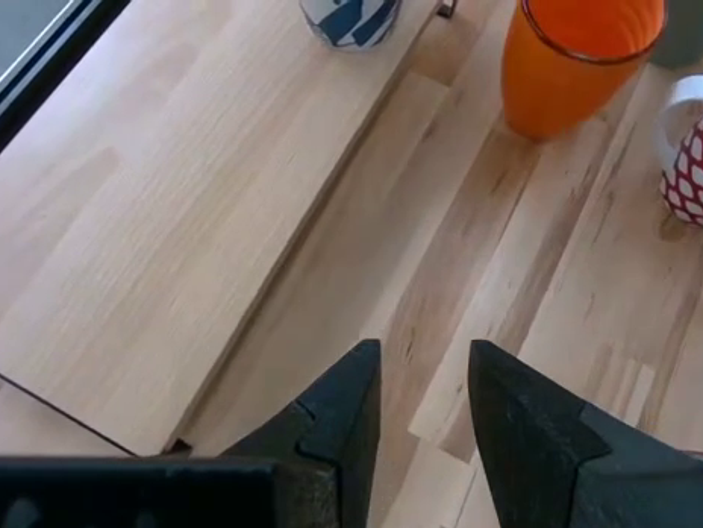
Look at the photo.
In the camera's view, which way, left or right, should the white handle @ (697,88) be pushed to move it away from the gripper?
right

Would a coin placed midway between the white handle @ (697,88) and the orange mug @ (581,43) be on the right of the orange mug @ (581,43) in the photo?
yes

